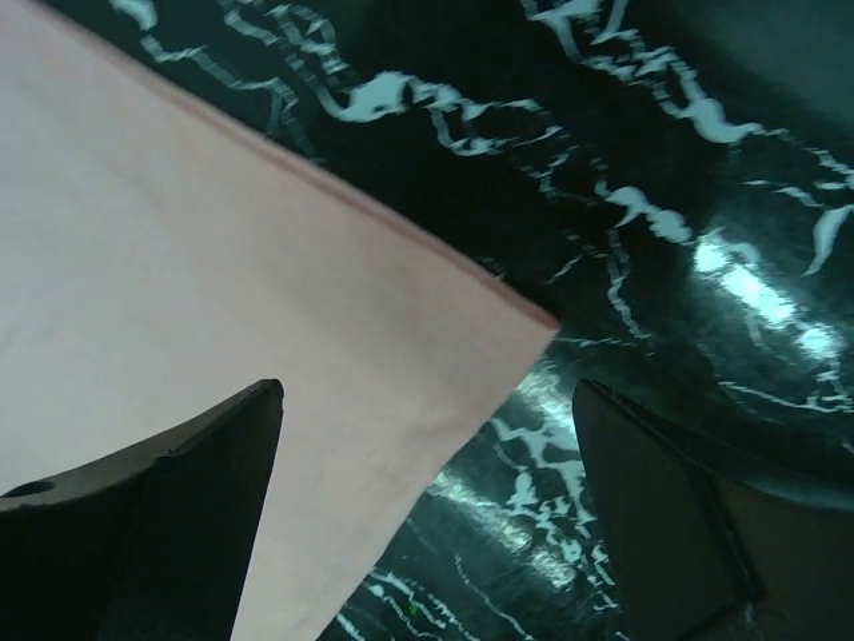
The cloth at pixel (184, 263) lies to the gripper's left.
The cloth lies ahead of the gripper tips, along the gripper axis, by 10 cm.
